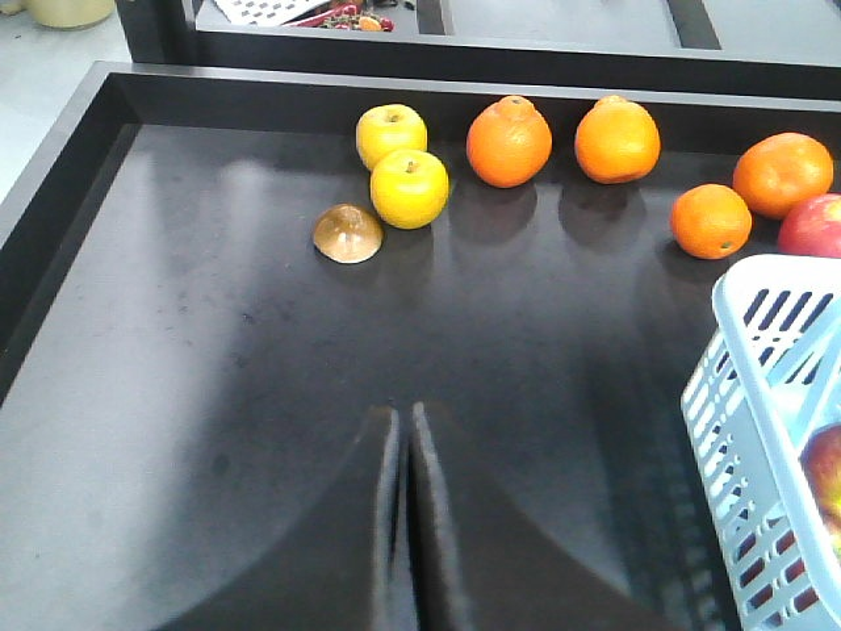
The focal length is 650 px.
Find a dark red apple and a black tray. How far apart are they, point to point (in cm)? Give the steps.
Dark red apple: at (819, 456), depth: about 47.1 cm
Black tray: at (193, 367), depth: about 55.3 cm
Offset in the image plane: about 47.9 cm
Depth offset = 55.3 - 47.1 = 8.2 cm
Total distance = sqrt(offset in the image plane^2 + depth offset^2) = sqrt(47.9^2 + 8.2^2) = 48.6 cm
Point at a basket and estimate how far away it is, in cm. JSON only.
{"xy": [781, 362], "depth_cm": 53.1}
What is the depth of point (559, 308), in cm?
62.1
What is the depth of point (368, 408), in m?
0.537
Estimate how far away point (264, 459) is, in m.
0.502
